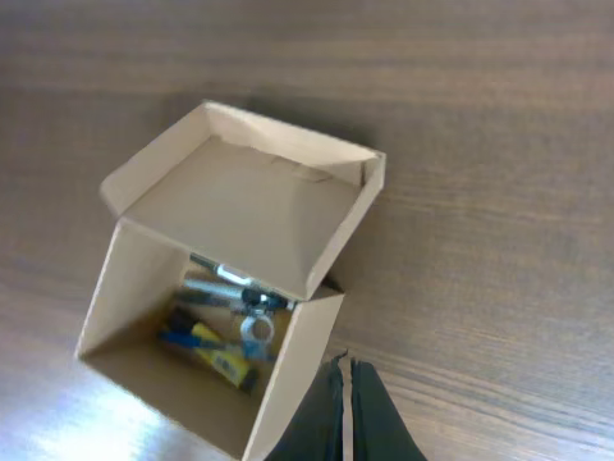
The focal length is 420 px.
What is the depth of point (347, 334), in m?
0.394
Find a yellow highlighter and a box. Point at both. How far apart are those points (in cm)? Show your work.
Yellow highlighter: pixel (187, 332), depth ≈ 43.6 cm
Box: pixel (246, 191), depth ≈ 38.5 cm
Difference across the image ≈ 16.2 cm
Depth difference = 43.6 − 38.5 = 5.1 cm
Distance = √(difference across the image² + depth difference²) = √(16.2² + 5.1²) = 17.0 cm
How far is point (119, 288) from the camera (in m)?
0.386
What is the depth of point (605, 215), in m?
0.331
